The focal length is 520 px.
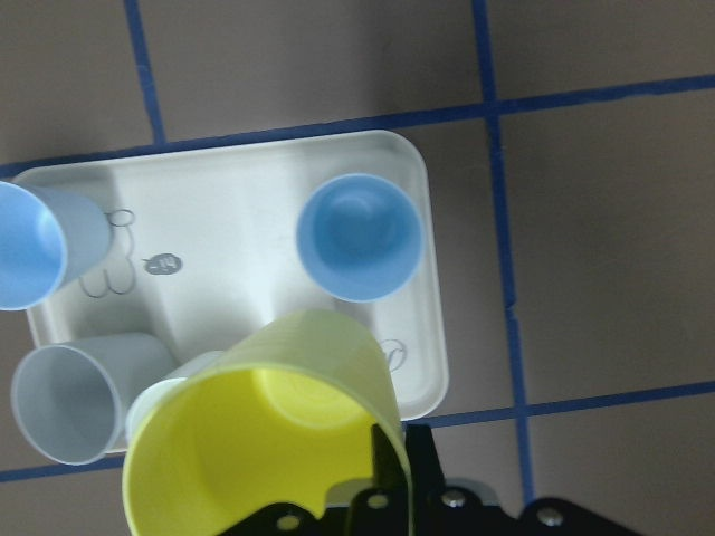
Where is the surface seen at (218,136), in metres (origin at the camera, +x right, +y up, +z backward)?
(-0.103, 0.097, -0.375)

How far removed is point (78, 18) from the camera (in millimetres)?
359

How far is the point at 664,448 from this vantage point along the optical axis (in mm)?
430

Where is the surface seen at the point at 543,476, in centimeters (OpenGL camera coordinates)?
(15.3, -17.2, -43.2)

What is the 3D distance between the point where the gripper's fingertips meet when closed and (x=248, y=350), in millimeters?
57

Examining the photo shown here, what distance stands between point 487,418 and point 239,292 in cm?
22.3

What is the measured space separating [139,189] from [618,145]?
1.161 feet

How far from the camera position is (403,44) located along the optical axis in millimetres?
367

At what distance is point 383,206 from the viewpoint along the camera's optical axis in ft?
1.184

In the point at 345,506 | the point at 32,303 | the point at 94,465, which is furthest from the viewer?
the point at 94,465

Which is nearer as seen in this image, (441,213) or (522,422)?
(441,213)

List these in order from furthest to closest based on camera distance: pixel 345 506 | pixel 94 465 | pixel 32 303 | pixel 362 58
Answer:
pixel 94 465 > pixel 362 58 > pixel 32 303 > pixel 345 506

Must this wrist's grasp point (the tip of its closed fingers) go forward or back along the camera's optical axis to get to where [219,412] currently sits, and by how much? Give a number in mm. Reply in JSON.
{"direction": "forward", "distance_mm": 40}

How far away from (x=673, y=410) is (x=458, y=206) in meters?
0.247

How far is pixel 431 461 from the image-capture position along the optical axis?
0.436 feet

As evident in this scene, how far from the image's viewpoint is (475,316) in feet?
1.330

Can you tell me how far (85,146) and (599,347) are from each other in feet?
1.377

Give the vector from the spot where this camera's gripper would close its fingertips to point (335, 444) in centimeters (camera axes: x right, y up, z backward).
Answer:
(-2.3, -1.6, -5.8)

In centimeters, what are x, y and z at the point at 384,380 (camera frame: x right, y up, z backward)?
(0.8, -3.8, -17.7)

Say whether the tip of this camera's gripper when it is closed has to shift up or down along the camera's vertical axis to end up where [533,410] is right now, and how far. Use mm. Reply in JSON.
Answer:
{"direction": "down", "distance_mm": 57}

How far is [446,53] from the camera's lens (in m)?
0.368

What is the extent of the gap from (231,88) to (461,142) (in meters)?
0.170

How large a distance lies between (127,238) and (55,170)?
68 mm

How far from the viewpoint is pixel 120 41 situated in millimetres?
363

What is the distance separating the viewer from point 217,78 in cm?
36.9

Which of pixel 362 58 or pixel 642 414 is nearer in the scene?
pixel 362 58

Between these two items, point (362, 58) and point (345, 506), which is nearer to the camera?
point (345, 506)
